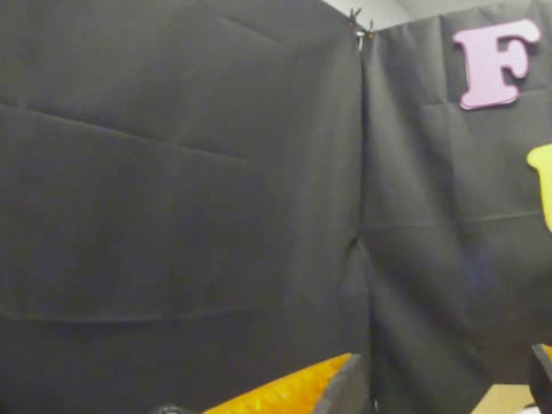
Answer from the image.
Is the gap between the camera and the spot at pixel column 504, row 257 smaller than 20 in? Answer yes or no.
no
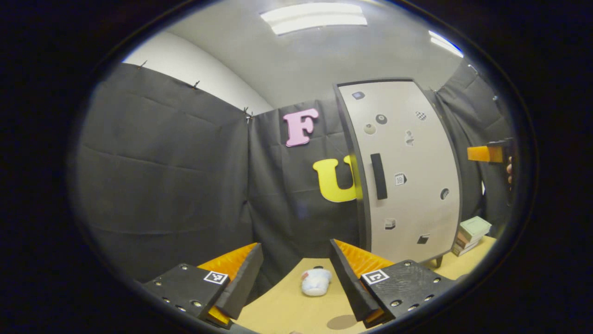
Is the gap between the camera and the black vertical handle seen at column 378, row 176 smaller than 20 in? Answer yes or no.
yes
